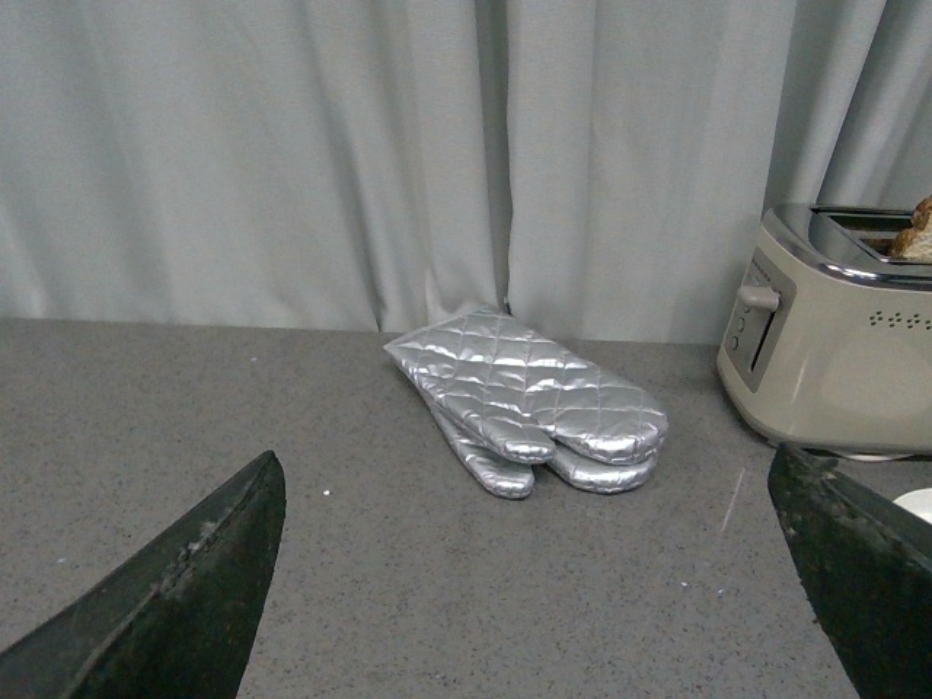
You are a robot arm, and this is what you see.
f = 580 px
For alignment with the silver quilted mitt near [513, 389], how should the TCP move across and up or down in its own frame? It's 3.5 cm right and 23.0 cm down.
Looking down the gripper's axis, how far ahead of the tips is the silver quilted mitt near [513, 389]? 37.7 cm or so.
